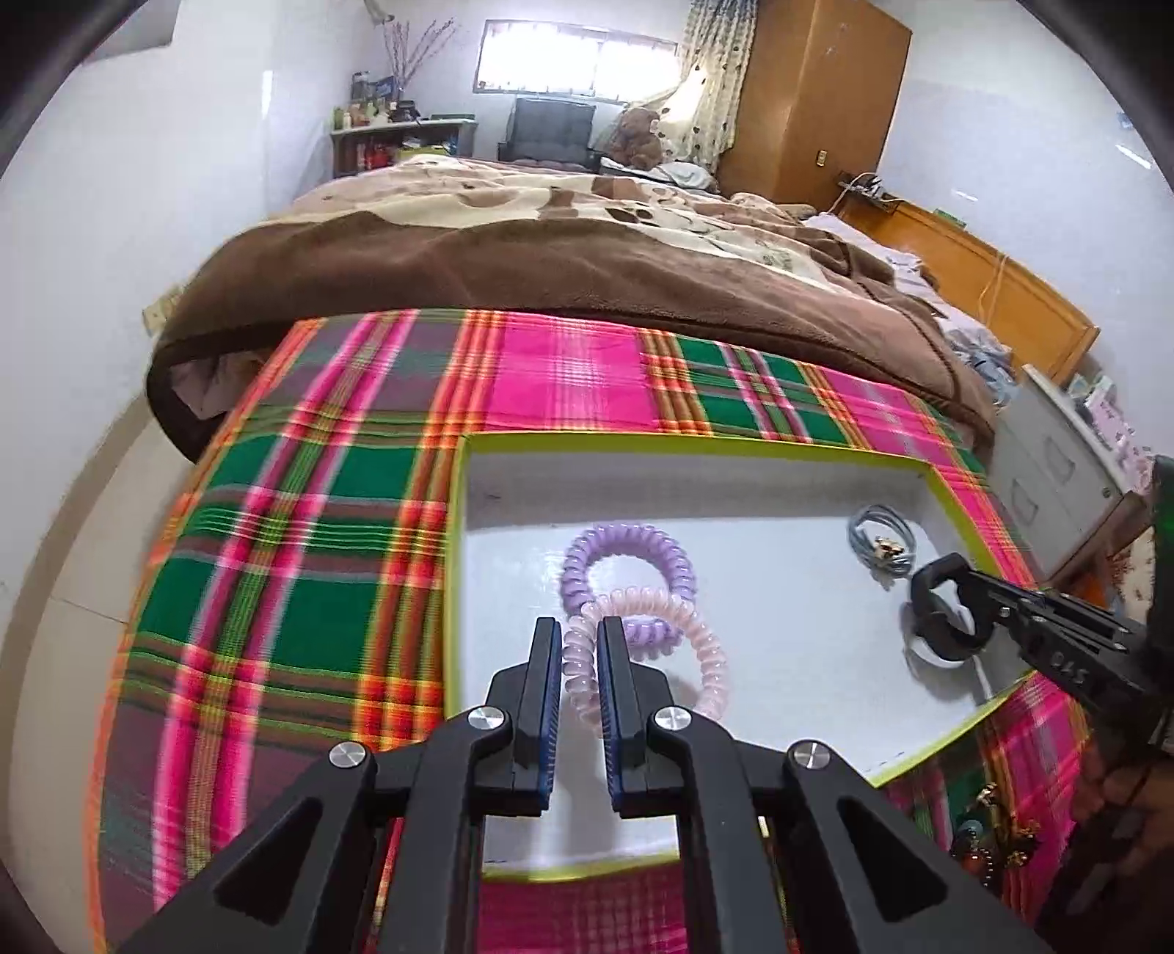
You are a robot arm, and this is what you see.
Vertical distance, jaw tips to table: 1.0 in
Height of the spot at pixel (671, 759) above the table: 2.7 in
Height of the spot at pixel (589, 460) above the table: 0.8 in
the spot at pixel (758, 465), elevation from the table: 0.8 in
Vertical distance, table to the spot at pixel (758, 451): 1.1 in
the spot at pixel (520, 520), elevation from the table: 0.0 in
